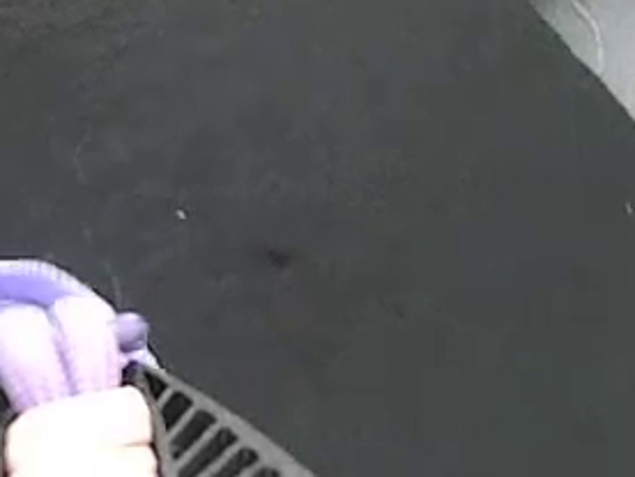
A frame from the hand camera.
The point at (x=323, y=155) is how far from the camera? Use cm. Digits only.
38.3
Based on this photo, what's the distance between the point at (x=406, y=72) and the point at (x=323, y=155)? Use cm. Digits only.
5.2
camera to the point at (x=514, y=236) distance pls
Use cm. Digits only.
39.5
